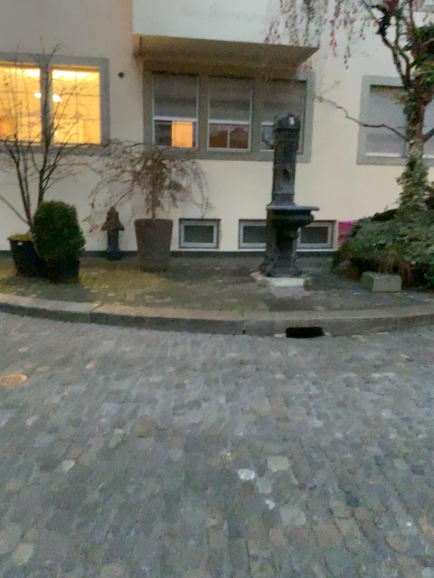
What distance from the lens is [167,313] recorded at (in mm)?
4941

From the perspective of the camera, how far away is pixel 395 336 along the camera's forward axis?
15.6 feet

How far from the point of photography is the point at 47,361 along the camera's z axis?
11.7 feet

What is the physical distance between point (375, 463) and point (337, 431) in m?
0.33

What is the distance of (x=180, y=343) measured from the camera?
13.9 feet

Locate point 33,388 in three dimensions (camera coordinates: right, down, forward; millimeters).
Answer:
(-1165, 676, 3061)

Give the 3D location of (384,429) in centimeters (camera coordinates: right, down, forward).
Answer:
(95, 83, 270)

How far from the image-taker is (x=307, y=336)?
15.4ft

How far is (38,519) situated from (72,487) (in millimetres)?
214

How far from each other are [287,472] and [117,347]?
2.13 meters

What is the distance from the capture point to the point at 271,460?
2.33 metres

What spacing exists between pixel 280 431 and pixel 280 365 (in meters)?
1.15

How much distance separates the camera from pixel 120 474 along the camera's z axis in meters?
2.16

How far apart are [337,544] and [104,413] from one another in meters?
1.48

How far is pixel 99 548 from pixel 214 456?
773 mm

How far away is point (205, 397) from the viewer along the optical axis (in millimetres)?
3061

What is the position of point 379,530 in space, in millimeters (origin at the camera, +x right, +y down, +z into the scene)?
(637, 966, 1863)

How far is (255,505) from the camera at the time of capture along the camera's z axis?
1987 millimetres
